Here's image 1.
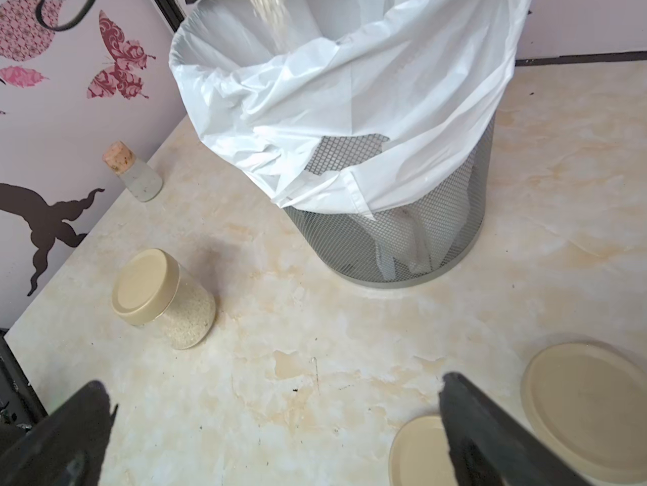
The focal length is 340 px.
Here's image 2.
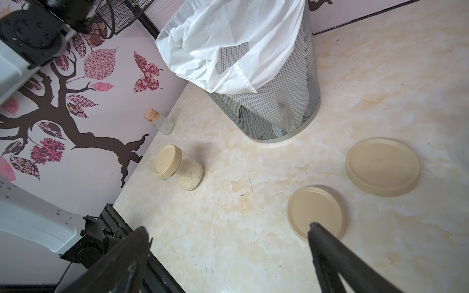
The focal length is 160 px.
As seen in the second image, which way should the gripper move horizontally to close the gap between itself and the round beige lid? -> right
